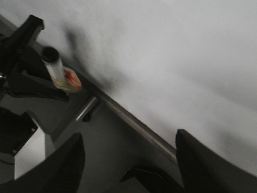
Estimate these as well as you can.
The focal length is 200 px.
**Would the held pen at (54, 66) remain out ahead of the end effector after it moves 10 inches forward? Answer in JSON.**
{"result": false}

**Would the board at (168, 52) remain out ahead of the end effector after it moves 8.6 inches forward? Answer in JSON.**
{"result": false}

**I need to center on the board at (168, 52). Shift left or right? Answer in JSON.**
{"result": "right"}

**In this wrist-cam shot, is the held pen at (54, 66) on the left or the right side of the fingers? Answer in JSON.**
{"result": "left"}

